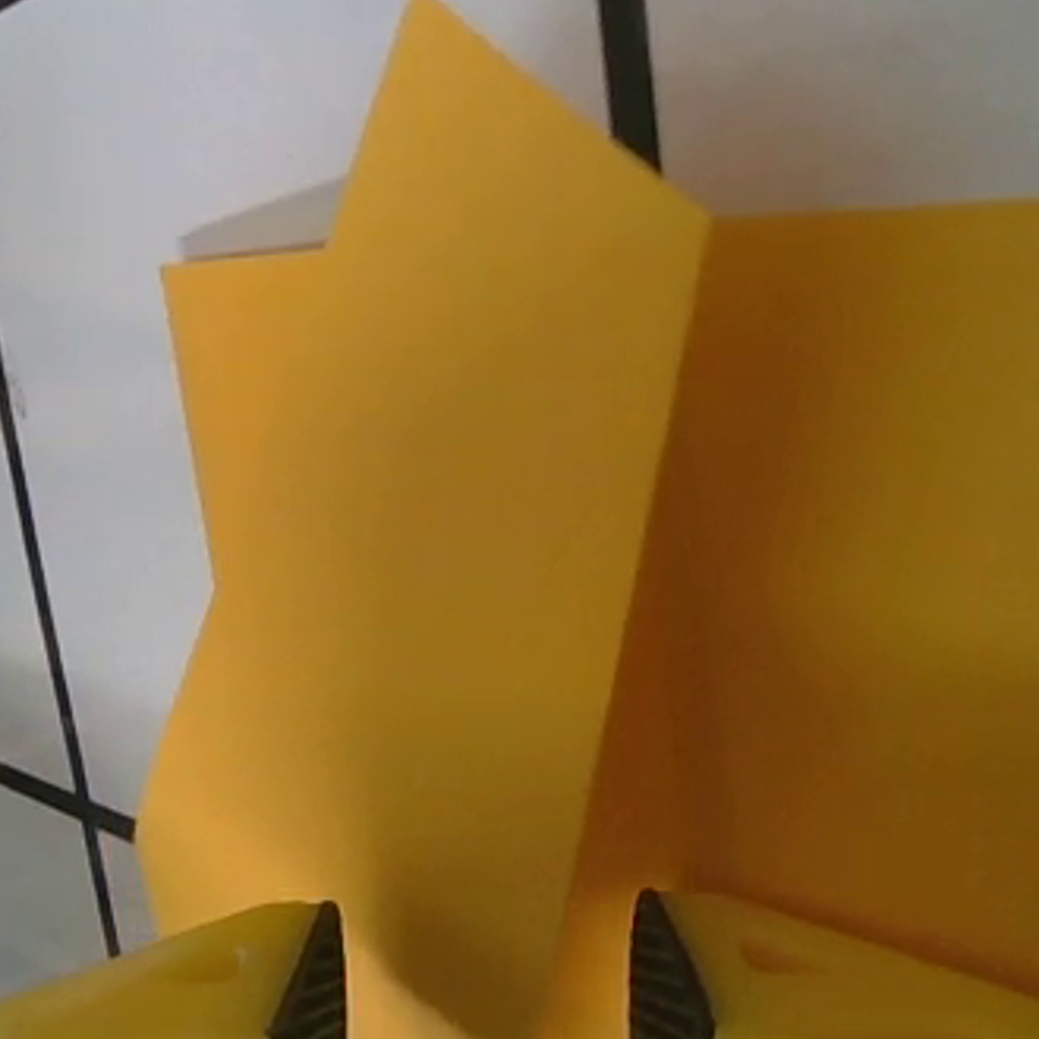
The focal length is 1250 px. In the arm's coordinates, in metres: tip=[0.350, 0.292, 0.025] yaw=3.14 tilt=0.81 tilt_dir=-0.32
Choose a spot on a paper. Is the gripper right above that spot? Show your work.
Paper: at (401, 552)
Spot straight below the gripper: (492, 958)
Error right in the picture ≈ -0.009 m
Error up in the picture ≈ 0.030 m
Picture right, in the arm's axes = (cos(yaw), sin(yaw)) = (cos(3.14), sin(3.14)) = (-1.000, 0.002)
Picture up, in the arm's axes = (-sin(yaw), cos(yaw)) = (-0.002, -1.000)
Move = error right × picture right + error up × picture up = -0.009 × (-1.000, 0.002) + 0.030 × (-0.002, -1.000) = (0.009, -0.030) m
Goal = tip + move = (0.350, 0.292) + (0.009, -0.030) = (0.359, 0.262) m
Length of the move = √(0.009² + (-0.030)²) = 0.031 m
Lined up (within 0.02 m)? 0.031 ≥ 0.02, so no
